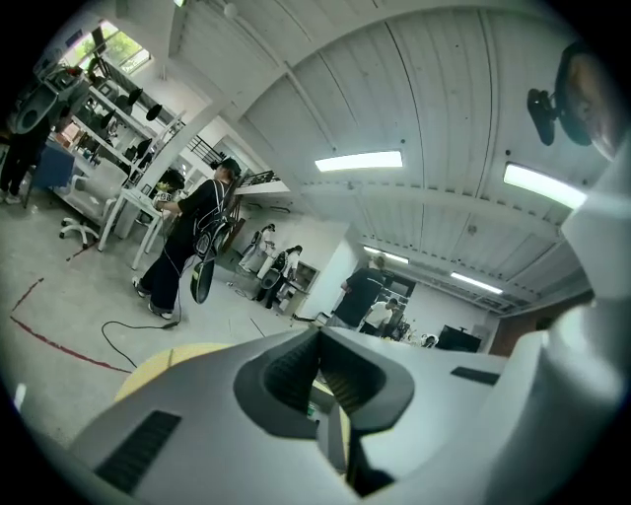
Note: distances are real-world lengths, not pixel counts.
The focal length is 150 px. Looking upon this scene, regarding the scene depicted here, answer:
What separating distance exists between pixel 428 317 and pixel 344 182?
14.049 feet

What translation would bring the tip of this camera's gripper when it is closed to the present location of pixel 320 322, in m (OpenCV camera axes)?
(0.151, 1.756, 3.593)

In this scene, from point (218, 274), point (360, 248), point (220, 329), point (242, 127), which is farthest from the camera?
point (360, 248)

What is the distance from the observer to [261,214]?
6.393 meters

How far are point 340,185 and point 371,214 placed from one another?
3.188 feet

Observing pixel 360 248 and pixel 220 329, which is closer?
pixel 220 329

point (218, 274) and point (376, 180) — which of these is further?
point (218, 274)

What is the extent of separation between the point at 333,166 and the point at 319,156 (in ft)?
2.372

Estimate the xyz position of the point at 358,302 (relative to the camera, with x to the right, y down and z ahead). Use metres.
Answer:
(0.477, 0.535, 1.547)

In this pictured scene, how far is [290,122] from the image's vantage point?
6.104 feet

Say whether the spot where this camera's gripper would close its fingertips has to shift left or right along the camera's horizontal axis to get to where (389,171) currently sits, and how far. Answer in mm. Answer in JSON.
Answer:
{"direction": "right", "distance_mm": 1078}

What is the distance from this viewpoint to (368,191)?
2.297m

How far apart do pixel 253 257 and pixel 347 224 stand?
115.12 inches

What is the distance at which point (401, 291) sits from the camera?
422.1cm

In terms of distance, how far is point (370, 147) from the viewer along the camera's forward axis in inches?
65.91

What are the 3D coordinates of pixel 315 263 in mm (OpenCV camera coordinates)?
(2, 264, 3810)

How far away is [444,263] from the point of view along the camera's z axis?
2.835 m

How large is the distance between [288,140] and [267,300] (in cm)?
324.0

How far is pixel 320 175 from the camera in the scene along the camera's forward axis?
2775mm

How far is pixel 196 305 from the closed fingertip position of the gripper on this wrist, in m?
2.209

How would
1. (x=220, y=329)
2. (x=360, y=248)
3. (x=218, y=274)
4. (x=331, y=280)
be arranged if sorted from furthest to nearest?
1. (x=360, y=248)
2. (x=331, y=280)
3. (x=218, y=274)
4. (x=220, y=329)

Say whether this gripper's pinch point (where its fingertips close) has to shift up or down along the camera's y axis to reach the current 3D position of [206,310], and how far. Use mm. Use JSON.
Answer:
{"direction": "down", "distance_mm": 692}

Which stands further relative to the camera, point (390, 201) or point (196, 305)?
point (390, 201)

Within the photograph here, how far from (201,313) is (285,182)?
9.862 ft

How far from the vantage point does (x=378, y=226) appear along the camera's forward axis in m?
3.393

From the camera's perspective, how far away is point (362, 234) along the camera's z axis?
4.233 m

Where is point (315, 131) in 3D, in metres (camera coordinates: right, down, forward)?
(0.002, -1.838, 1.856)
